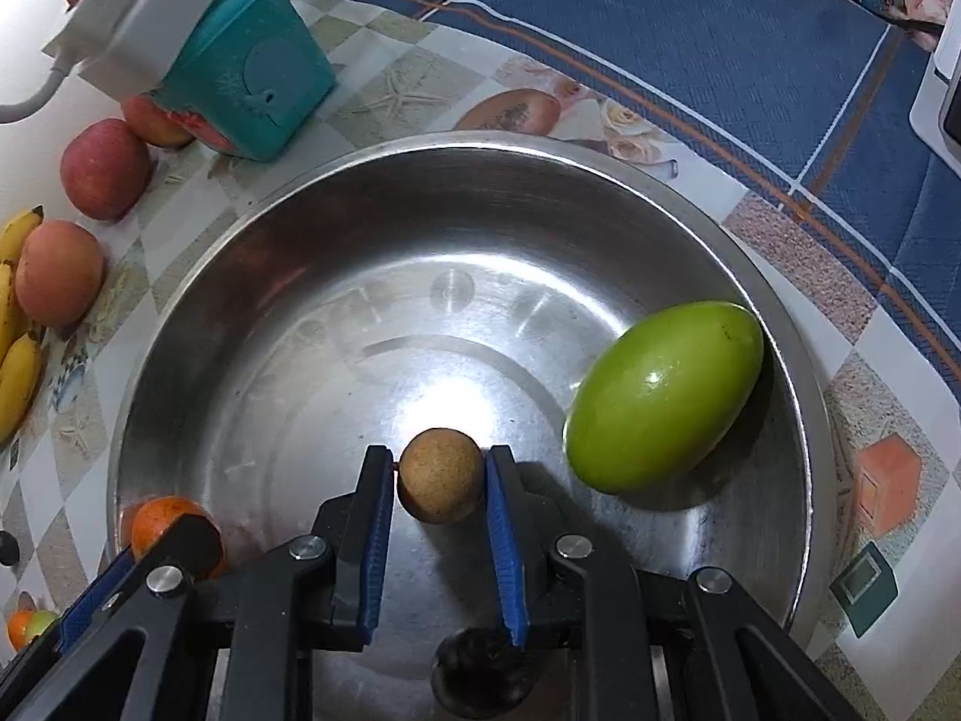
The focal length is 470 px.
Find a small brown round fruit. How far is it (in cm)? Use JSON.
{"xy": [440, 480], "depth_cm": 10.9}
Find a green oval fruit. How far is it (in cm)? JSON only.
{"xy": [664, 400], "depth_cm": 8.8}
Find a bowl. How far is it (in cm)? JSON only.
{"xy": [436, 145], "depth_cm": 13.4}
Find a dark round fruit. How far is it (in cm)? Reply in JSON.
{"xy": [482, 674], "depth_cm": 9.4}
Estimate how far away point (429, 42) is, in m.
0.213
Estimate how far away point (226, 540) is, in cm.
15.5
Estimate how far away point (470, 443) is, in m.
0.118
